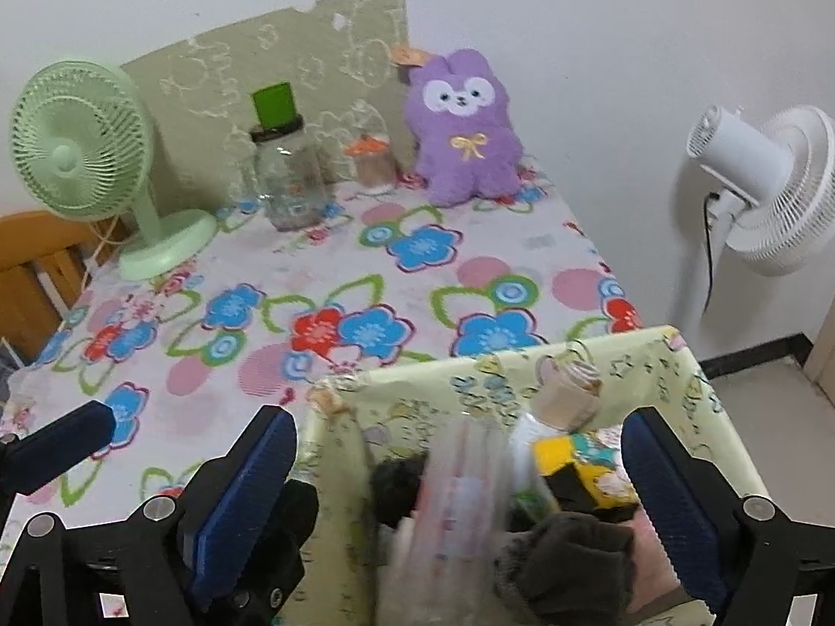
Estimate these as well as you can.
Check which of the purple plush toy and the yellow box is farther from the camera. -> The purple plush toy.
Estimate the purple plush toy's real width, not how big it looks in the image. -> 126 mm.
